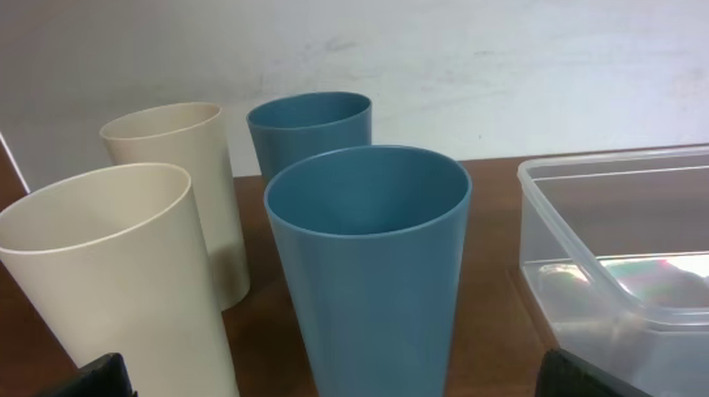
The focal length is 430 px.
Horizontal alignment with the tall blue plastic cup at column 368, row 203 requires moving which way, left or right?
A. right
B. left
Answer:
A
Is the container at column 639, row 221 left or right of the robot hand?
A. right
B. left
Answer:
A
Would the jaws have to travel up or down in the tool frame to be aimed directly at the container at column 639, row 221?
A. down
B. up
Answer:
A
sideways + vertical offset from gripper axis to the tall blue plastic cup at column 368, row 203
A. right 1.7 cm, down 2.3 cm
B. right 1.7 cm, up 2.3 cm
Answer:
A
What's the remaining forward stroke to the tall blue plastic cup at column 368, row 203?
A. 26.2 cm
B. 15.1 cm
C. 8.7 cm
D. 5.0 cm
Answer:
B
